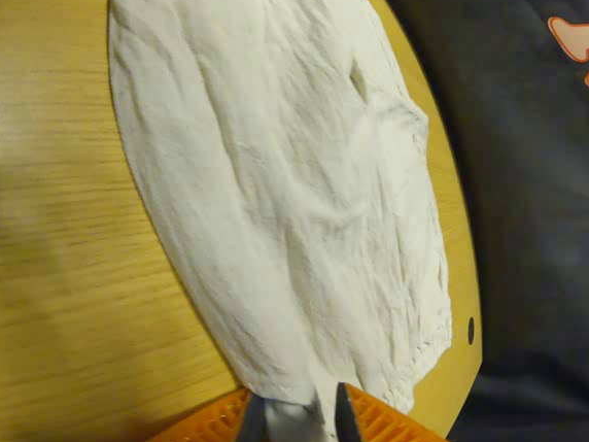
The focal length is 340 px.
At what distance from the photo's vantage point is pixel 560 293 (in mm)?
501

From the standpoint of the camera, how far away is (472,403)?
2.197ft

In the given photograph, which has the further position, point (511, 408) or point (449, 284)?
point (511, 408)

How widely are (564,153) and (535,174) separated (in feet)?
0.276

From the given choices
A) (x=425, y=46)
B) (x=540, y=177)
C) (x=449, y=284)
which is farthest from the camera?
(x=425, y=46)

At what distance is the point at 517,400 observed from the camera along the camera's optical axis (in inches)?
23.05

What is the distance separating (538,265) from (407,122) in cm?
45.9

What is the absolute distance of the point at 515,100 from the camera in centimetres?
51.6

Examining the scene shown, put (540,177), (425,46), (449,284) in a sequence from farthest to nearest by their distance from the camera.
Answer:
(425,46)
(540,177)
(449,284)

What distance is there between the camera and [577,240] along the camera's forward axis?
472 millimetres

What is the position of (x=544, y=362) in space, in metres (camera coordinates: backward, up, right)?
(-0.535, -0.353, 0.584)

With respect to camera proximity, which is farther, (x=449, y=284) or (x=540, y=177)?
(x=540, y=177)

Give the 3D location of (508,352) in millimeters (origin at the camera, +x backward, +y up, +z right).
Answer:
(-594, -335, 502)

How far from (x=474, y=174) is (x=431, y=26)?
0.415 metres

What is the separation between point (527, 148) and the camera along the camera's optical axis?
0.519 meters

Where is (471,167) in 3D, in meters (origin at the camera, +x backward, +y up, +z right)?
(-0.615, 0.134, 0.368)

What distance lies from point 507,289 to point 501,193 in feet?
0.757

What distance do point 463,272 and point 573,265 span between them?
0.265m

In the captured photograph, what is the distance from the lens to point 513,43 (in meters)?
0.479

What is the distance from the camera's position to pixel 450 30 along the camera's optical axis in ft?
1.872

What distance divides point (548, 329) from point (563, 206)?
30.2 cm

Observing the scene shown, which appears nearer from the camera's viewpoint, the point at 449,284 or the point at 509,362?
the point at 449,284

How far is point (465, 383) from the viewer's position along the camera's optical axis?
1.592ft
